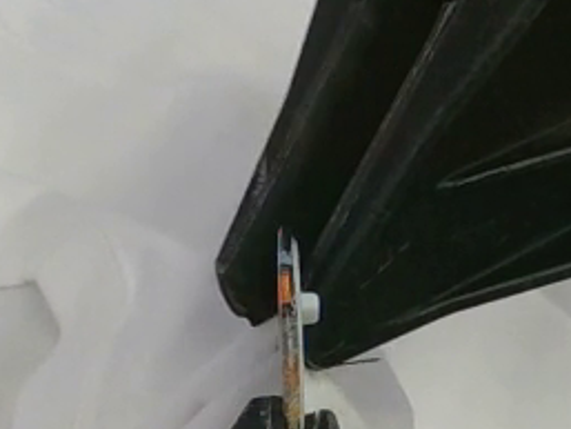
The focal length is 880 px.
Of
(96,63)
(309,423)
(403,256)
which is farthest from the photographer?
(96,63)

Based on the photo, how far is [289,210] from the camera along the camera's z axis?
0.168 meters

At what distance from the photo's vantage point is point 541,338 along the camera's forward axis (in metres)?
0.465

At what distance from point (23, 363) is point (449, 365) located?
20.6 cm

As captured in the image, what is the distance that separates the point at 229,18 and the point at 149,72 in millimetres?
76

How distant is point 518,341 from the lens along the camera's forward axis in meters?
0.457

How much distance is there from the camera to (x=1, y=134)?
39.3 cm

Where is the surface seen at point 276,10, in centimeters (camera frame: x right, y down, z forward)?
(-0.5, -11.9, 53.5)

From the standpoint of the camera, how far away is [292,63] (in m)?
0.509

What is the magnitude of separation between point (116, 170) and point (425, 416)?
0.182 m

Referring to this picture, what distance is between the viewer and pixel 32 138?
399 mm

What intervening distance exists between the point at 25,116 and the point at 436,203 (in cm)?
29.4

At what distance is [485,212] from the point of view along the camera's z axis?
15.2cm

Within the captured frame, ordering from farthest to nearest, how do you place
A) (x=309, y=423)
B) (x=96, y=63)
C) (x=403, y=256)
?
(x=96, y=63), (x=403, y=256), (x=309, y=423)

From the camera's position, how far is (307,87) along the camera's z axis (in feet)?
0.557

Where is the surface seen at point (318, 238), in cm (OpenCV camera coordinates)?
(0.6, 0.5, 16.7)

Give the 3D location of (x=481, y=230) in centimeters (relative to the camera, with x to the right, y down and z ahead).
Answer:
(3.4, 0.3, 15.3)

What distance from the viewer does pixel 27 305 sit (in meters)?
0.342

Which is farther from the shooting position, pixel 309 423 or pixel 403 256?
pixel 403 256

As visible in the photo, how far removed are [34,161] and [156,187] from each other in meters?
0.055

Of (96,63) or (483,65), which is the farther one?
(96,63)
